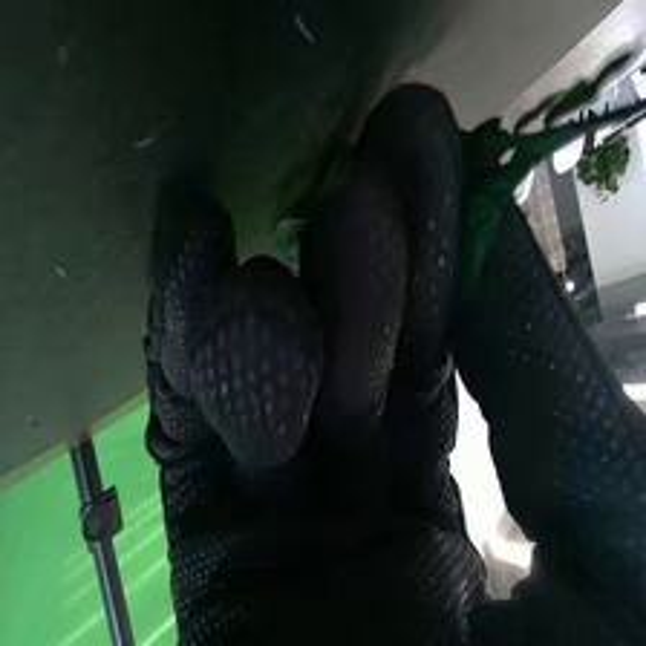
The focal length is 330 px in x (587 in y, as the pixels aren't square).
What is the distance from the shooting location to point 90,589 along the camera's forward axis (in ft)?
3.347

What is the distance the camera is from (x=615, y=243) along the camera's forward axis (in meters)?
3.278

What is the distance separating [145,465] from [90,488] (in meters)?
0.862

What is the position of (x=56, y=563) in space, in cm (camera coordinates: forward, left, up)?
(98.2, 82.1, -41.5)

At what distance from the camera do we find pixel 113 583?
1.200 ft

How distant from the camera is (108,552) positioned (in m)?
0.366

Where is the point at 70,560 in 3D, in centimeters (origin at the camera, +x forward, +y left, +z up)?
(99.9, 79.1, -41.8)

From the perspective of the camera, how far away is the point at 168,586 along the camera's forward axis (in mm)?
1124

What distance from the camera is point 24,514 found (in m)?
0.954

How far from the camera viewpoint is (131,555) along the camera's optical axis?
1.077 m

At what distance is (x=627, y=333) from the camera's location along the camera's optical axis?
3513mm

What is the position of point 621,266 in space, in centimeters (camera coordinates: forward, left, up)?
(329.1, -300.8, 31.1)

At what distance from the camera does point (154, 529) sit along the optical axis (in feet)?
3.674
